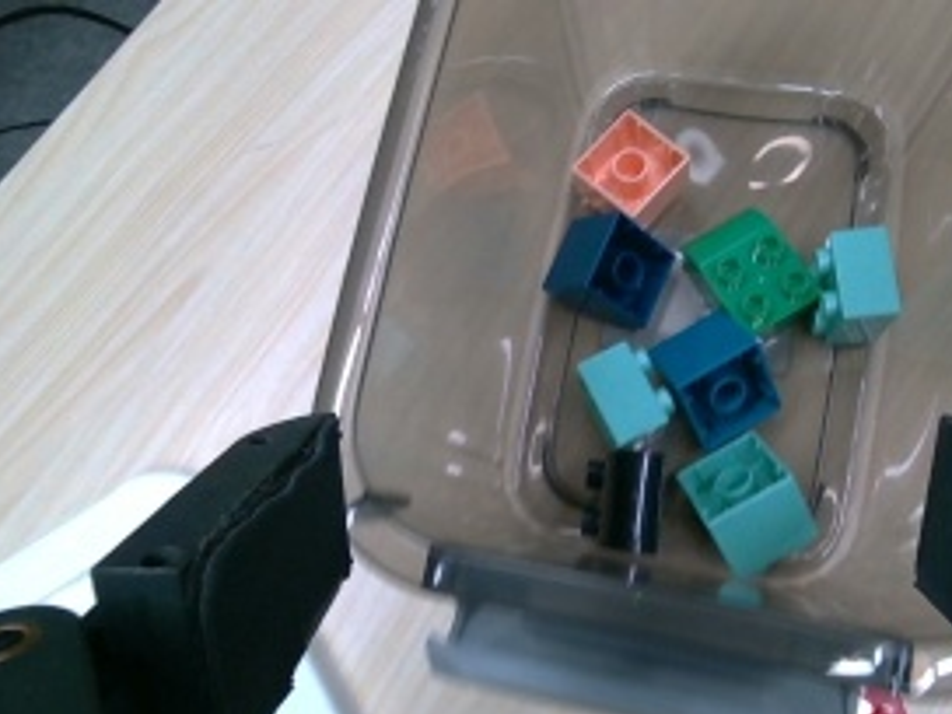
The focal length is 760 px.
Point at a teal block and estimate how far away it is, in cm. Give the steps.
Position in the image: (740, 484)
Edges: (717, 449), (781, 557)
Apparent span = sqrt((781 - 717)**2 + (557 - 449)**2) = 126 px
Real span ~ 4.3 cm
Distance = focal length * real span / apparent span = 760 * 4.3 / 126 = 25.9 cm
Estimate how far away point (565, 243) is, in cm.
28.9
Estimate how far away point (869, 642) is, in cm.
14.5
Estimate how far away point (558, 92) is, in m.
0.285
